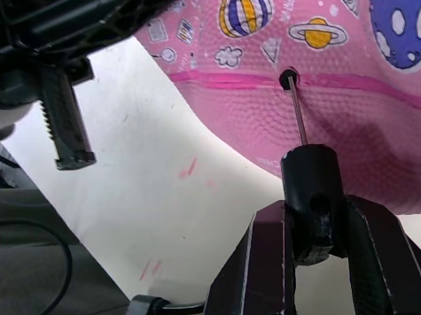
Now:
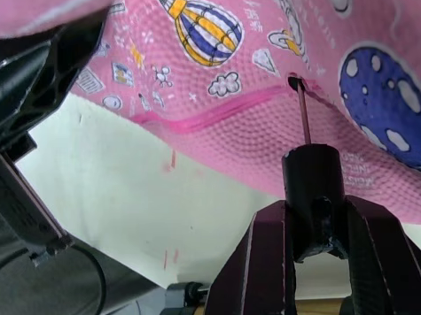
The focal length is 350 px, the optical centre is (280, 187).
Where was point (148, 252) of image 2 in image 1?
[131, 258]
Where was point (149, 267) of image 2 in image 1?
[125, 275]
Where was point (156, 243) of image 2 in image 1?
[143, 250]
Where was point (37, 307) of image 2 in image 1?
out of view
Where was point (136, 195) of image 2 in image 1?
[144, 197]
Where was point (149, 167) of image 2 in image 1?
[167, 171]
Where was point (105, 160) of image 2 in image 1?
[131, 158]
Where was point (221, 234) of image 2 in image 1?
[209, 250]
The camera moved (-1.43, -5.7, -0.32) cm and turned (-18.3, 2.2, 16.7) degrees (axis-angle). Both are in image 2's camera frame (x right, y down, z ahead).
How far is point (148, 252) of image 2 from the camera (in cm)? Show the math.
In image 1: (131, 258)
Lens distortion: small
Corrected for the turn = (131, 258) rotated by (18.3, -2.2, -16.7) degrees = (130, 188)
Disparity in y = 188 - 252 = -64 px
Pixels from centre = 188 - 187 = 1 px
Depth = (focal length * move down - pixels from centre * move ahead) / disparity = (350 * (-5.7) - 1 * (-0.32)) / (-64) = (-1995 - (-0.32)) / (-64) = -1994.68 / (-64) = 31.2 cm
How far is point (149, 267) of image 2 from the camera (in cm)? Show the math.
In image 1: (125, 275)
Lens distortion: small
Corrected for the turn = (125, 275) rotated by (18.3, -2.2, -16.7) degrees = (132, 205)
Disparity in y = 205 - 267 = -62 px
Pixels from centre = 205 - 187 = 18 px
Depth = (focal length * move down - pixels from centre * move ahead) / disparity = (350 * (-5.7) - 18 * (-0.32)) / (-62) = (-1995 - (-5.76)) / (-62) = -1989.24 / (-62) = 32.1 cm
